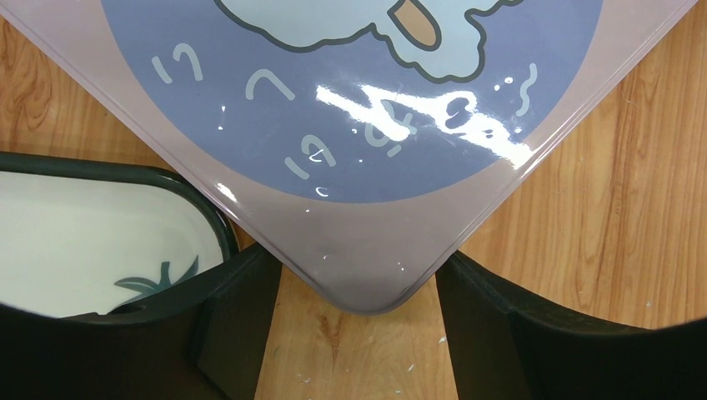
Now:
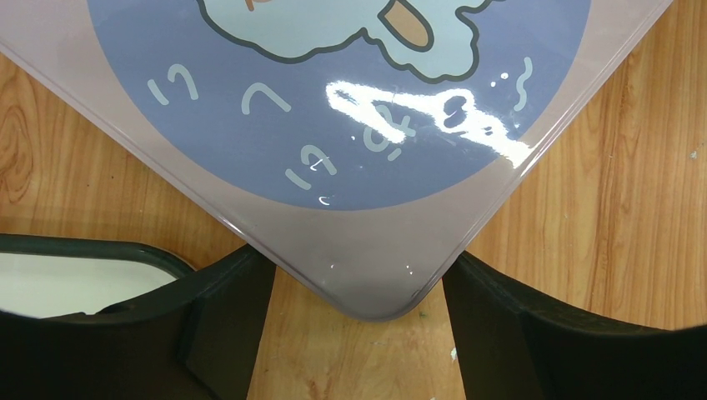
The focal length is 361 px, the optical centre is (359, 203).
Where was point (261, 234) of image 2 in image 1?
moved
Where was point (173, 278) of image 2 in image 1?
[189, 207]
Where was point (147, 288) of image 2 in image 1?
[163, 217]
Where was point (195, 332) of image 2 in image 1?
on the gripper
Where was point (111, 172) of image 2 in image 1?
hidden
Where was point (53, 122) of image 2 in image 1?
hidden
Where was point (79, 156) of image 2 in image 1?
hidden
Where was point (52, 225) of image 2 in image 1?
[69, 153]
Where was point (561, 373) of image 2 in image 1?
on the gripper
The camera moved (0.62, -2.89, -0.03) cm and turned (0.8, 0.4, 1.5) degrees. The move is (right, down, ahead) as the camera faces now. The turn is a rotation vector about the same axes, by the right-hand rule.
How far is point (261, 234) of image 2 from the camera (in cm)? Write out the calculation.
Match in image 1: it moved, so can't triangulate
Estimated depth ≈ 11.4 cm
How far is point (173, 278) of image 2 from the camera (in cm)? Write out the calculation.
Match in image 1: (189, 207)
Lens distortion: small
With the camera's turn undone = (189, 207) rotated by (-0.8, -0.4, -1.5) degrees = (186, 217)
Disparity in y = 217 − 278 = -61 px
Pixels from centre = 217 − 203 = 14 px
Depth = (focal length × move down − pixels from centre × move ahead) ÷ disparity = (361 × (-2.89) − 14 × (-0.03)) ÷ (-61) = (-1043.29 − (-0.42)) ÷ (-61) = -1042.87 ÷ (-61) = 17.1 cm
